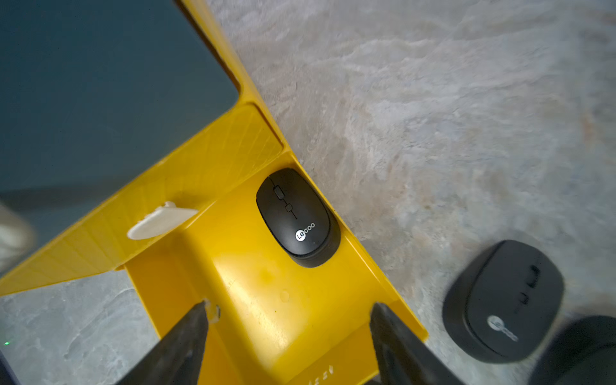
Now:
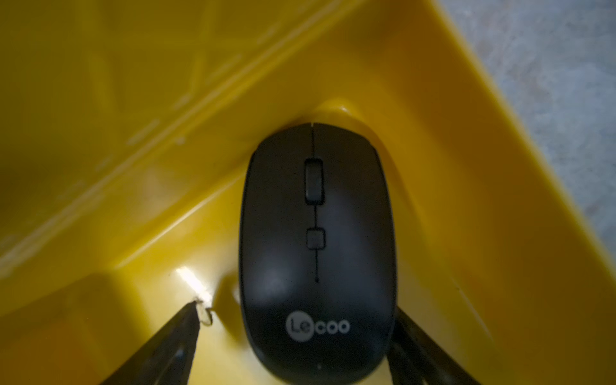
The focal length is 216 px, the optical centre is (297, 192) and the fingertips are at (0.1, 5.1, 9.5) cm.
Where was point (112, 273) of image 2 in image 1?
[184, 231]
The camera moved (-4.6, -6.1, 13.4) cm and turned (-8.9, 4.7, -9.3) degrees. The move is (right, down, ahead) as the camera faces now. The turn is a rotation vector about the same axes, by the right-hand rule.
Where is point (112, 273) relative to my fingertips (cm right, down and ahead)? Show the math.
Same point in image 1: (184, 231)
Lens distortion: small
Without the rotation = (184, 231) rotated by (8.9, -4.7, 9.3) degrees = (159, 177)
Parallax in y = 177 - 273 = -96 px
Pixels from centre = 177 - 192 = -15 px
Depth = (focal length × move down - pixels from centre × move ahead) / parallax = (216 × (-6.1) - (-15) × 13.4) / (-96) = (-1317.6 - (-201)) / (-96) = -1116.6 / (-96) = 11.6 cm
Right of the camera ≈ -10.0 cm
Down from the camera ≈ 4.1 cm
Offset = (right, down, depth) - fingertips = (-10.0, 4.1, 11.6) - (0.1, 5.1, 9.5) = (-10.1, -1.0, 2.1) cm
Would closing now pinch that exact spot? no
